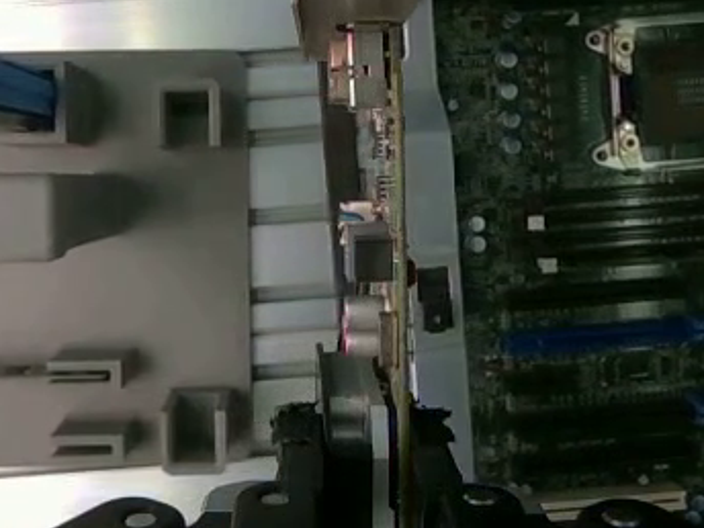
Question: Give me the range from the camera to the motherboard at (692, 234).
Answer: approx. 0.398 m

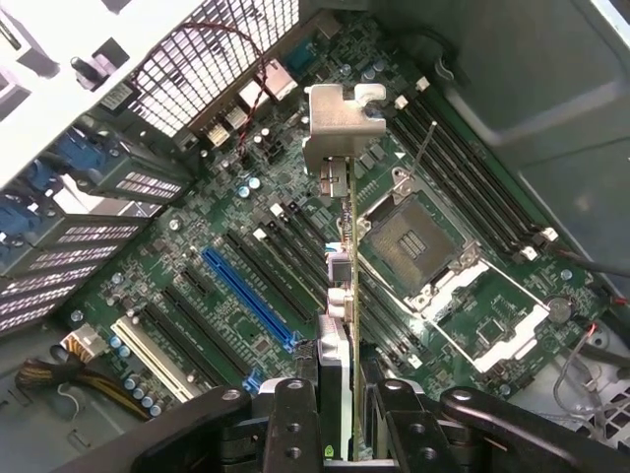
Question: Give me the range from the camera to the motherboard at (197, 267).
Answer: approx. 0.287 m

